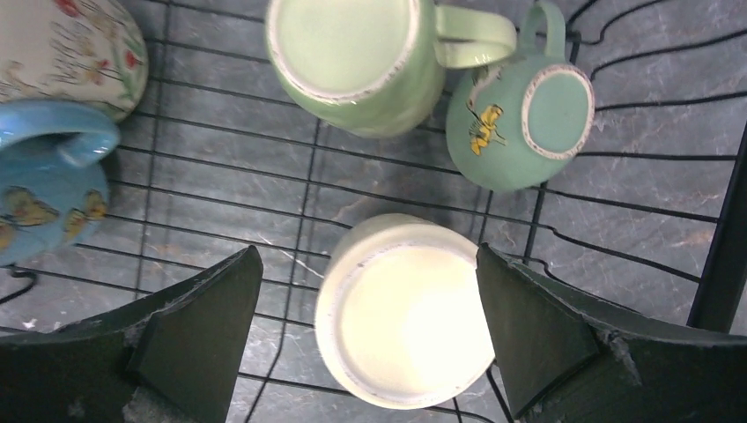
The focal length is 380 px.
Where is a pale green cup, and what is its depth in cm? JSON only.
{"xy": [520, 115], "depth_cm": 20.3}
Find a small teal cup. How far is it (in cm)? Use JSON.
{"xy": [37, 174], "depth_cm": 21.7}
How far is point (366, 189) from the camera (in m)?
0.30
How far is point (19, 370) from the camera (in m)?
0.05
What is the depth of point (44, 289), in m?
0.31
